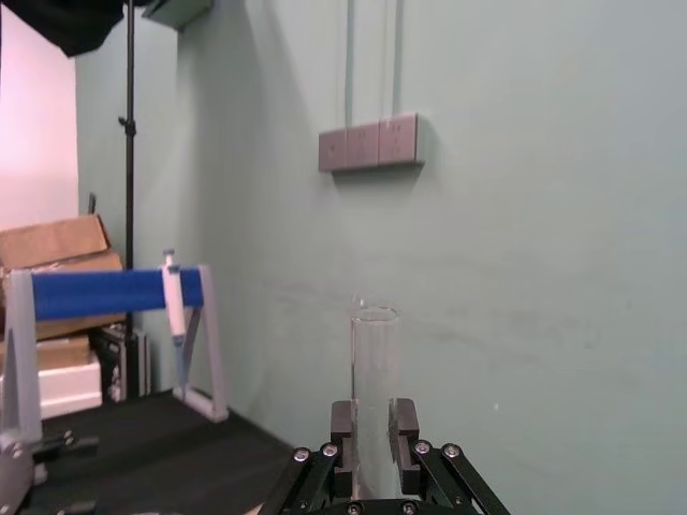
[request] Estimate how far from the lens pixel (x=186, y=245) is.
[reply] Approx. 1522 millimeters.
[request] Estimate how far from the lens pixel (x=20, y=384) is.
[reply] Approx. 555 millimeters.
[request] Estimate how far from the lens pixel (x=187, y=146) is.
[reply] Approx. 1488 millimeters.
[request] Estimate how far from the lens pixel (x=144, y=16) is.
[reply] Approx. 1396 millimeters.
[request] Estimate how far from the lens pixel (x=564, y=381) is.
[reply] Approx. 660 millimeters.
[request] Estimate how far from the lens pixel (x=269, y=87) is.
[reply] Approx. 1150 millimeters.
